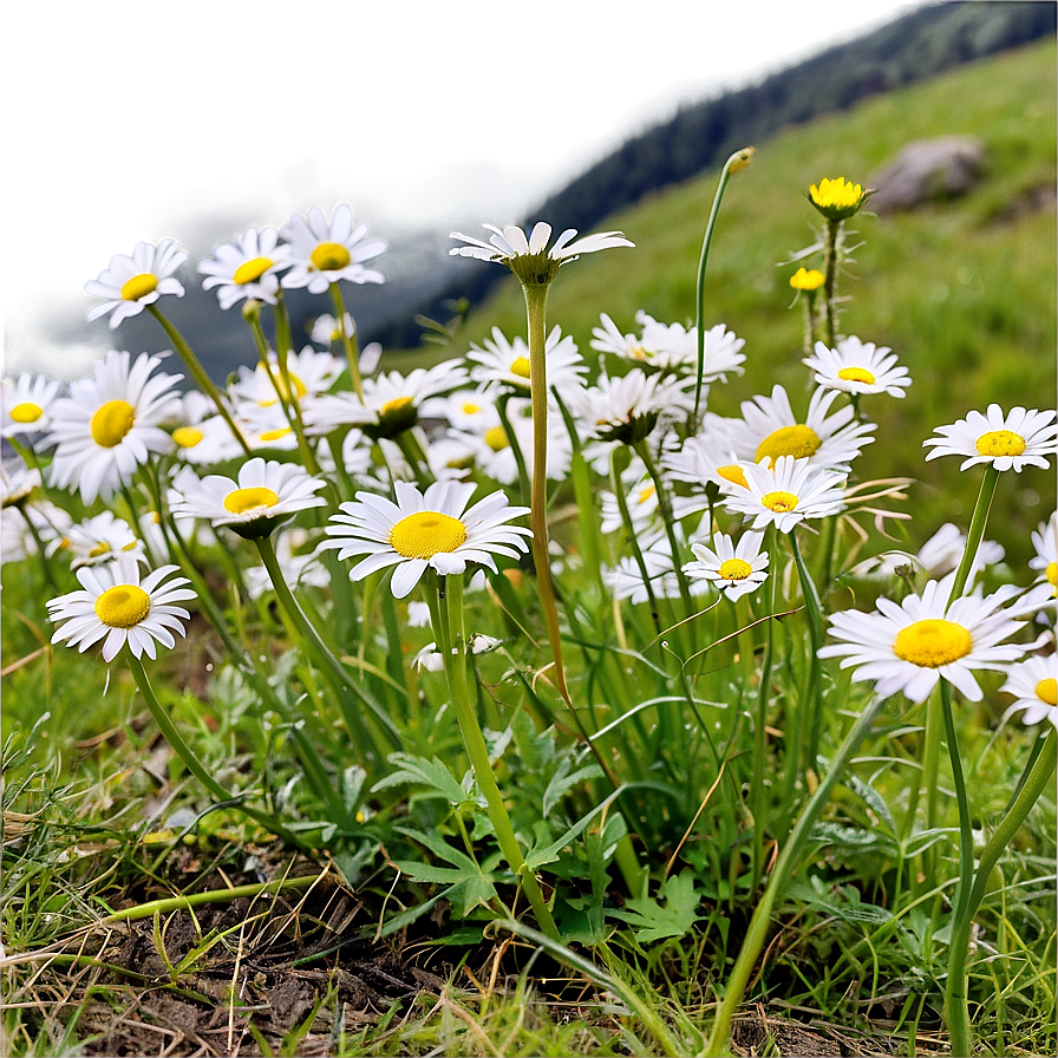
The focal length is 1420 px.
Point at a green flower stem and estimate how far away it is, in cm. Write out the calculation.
Location: (540, 474)
Edge pixels: (533, 286), (572, 707)
Apparent size = √((572 − 533)² + (707 − 286)²) = 423 px
Actual size ≈ 9.8 cm
Distance from the camera = focal length × actual size ÷ apparent size = 1420 × 9.8 ÷ 423 = 32.9 cm
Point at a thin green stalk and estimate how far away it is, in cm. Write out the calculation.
Location: (481, 755)
Edge pixels: (445, 578), (552, 939)
Apparent size = √((552 − 445)² + (939 − 578)²) = 377 px
Actual size ≈ 9.3 cm
Distance from the camera = focal length × actual size ÷ apparent size = 1420 × 9.3 ÷ 377 = 35.0 cm
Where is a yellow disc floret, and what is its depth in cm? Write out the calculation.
Location: (932, 642)
Edge pixels: (893, 645), (972, 640)
Apparent size = √((972 − 893)² + (645 − 640)²) = 79 px
Actual size ≈ 1.6 cm
Distance from the camera = focal length × actual size ÷ apparent size = 1420 × 1.6 ÷ 79 = 28.8 cm
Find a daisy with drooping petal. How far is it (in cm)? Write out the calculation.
Location: (426, 533)
Edge pixels: (320, 544), (528, 530)
Apparent size = √((528 − 320)² + (544 − 530)²) = 208 px
Actual size ≈ 4.8 cm
Distance from the camera = focal length × actual size ÷ apparent size = 1420 × 4.8 ÷ 208 = 32.8 cm
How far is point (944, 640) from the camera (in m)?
0.295
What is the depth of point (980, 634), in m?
0.298
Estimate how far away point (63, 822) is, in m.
0.411
